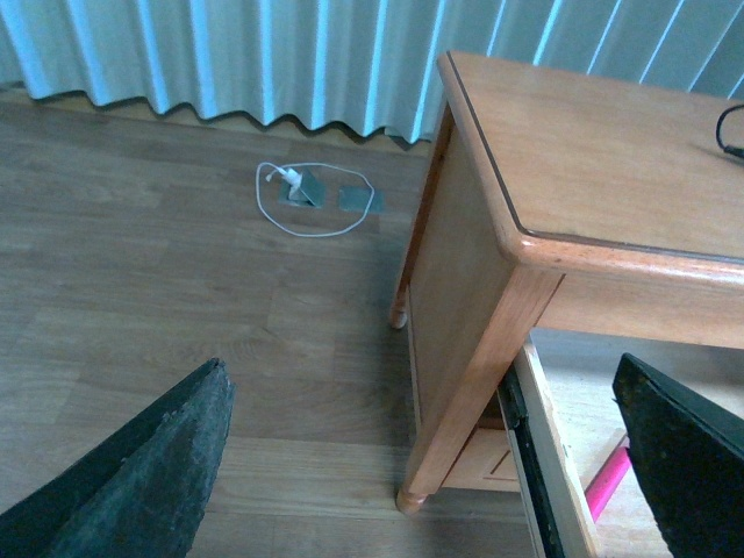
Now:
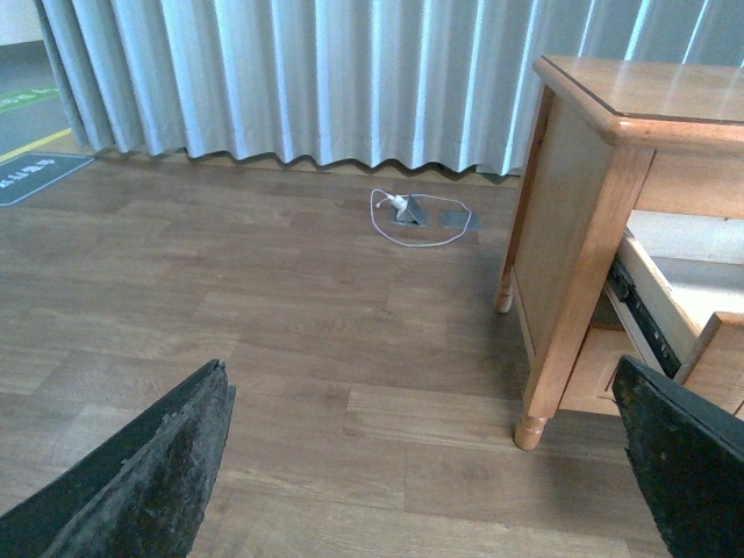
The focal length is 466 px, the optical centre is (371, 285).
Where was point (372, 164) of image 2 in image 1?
[265, 121]
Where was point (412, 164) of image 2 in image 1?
[311, 123]
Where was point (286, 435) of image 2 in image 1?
hidden
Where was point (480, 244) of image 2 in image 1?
[381, 233]
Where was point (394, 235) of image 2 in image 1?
[284, 220]
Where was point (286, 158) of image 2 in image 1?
[159, 107]
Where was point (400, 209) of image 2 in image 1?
[293, 186]
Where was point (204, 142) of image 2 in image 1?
[48, 78]
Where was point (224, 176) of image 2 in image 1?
[79, 127]
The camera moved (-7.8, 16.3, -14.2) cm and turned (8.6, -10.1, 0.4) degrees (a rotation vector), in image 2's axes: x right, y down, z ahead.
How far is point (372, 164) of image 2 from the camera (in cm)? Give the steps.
Match in image 1: (265, 121)
Lens distortion: small
Without the rotation = (265, 121) rotated by (-8.6, 10.1, -0.4) degrees = (351, 200)
Disparity in y = 200 − 164 = 36 px
Pixels from centre = 200 − 285 = -85 px
Depth = (focal length × move down − pixels from centre × move ahead) ÷ disparity = (466 × 16.3 − (-85) × (-14.2)) ÷ 36 = (7595.8 − 1207) ÷ 36 = 6388.8 ÷ 36 = 177.5 cm
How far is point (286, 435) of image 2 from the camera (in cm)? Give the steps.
Match in image 1: hidden, so can't triangulate
Estimated depth ≈ 74.9 cm
